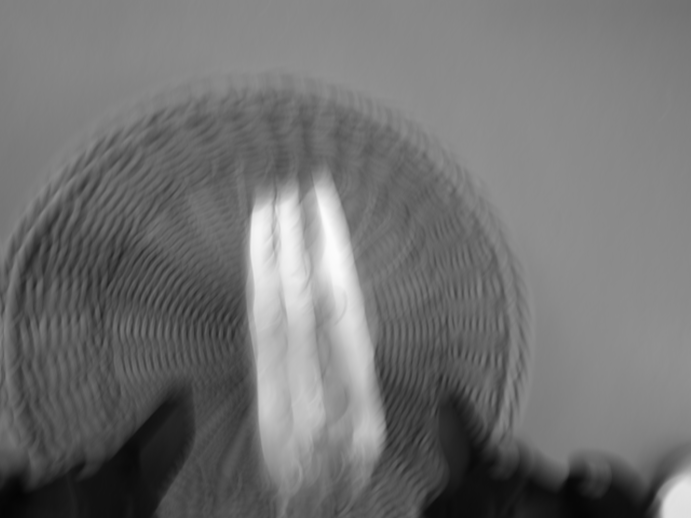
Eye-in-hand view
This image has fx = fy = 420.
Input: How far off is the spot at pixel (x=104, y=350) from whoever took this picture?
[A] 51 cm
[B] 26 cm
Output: [B] 26 cm
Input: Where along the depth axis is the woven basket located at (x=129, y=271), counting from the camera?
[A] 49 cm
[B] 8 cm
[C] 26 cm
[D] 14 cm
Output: [C] 26 cm
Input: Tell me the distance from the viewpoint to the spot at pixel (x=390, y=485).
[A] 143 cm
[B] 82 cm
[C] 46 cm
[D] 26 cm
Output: [D] 26 cm
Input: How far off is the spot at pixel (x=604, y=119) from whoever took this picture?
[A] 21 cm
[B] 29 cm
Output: [B] 29 cm
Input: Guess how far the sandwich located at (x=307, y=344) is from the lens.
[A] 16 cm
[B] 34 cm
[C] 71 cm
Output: [A] 16 cm
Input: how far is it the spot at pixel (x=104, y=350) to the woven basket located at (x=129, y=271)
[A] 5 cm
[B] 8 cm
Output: [A] 5 cm
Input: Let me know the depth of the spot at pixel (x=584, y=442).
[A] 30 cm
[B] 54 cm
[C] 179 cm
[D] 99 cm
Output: [A] 30 cm
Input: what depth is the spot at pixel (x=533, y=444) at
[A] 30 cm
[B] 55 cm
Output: [A] 30 cm
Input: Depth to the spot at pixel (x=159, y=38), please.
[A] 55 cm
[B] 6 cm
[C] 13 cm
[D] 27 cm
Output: [D] 27 cm
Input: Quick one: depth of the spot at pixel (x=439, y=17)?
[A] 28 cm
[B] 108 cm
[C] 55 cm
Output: [A] 28 cm
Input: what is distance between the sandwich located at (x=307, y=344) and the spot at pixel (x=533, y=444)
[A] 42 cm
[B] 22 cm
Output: [B] 22 cm
